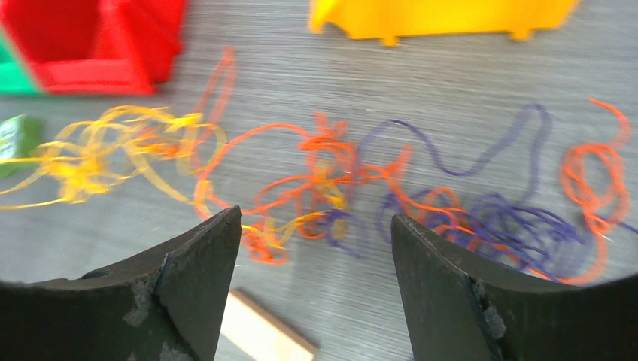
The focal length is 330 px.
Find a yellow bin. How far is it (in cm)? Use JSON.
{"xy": [371, 19], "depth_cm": 22.7}
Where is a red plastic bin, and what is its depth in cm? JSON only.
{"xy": [98, 47], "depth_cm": 33.0}
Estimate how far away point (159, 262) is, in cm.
8.5
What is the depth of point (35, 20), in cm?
28.1
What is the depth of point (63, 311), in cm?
4.9
